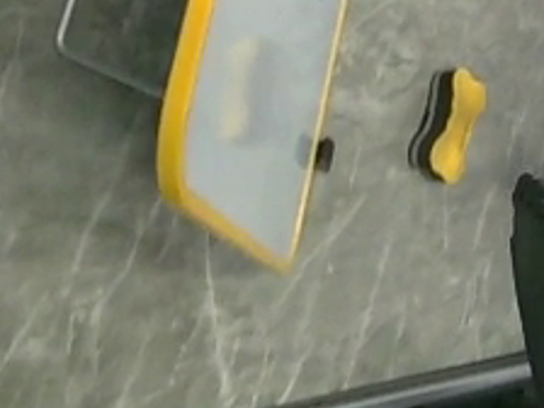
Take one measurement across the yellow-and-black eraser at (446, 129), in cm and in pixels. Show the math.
Actual size ≈ 7.4 cm
Endpoints: (430, 178), (465, 72)
Size in pixels = √((465 − 430)² + (178 − 72)²) = 112 px
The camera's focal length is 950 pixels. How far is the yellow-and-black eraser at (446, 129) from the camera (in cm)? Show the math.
Distance = focal length × actual size ÷ size in pixels = 950 × 7.4 ÷ 112 = 62.8 cm
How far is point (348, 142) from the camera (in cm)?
57.3
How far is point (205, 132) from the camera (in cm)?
26.1
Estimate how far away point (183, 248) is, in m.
0.484
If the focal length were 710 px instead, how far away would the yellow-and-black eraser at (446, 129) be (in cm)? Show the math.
Distance = focal length × actual size ÷ size in pixels = 710 × 7.4 ÷ 112 = 46.9 cm
